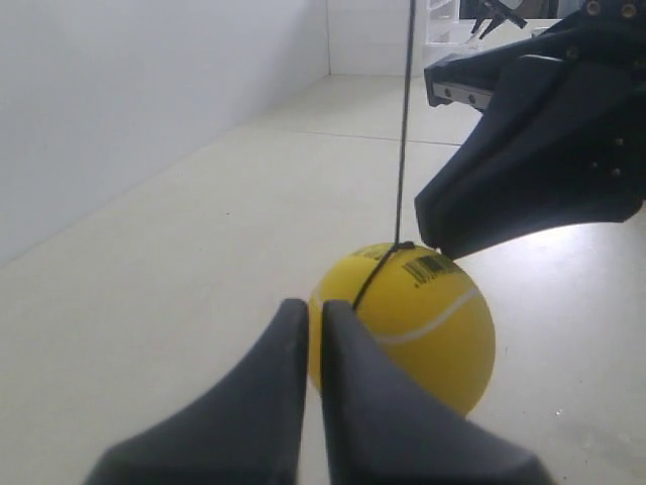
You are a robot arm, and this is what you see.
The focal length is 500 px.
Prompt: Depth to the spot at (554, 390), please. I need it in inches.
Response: It's about 13.5 in away.

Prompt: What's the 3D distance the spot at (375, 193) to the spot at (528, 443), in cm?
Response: They're about 35.9 cm apart.

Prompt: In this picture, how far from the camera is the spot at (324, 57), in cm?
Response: Roughly 113.8 cm.

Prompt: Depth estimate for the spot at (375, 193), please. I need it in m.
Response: About 0.621 m.

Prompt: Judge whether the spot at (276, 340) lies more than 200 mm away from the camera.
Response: no

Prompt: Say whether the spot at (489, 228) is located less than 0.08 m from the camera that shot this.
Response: no

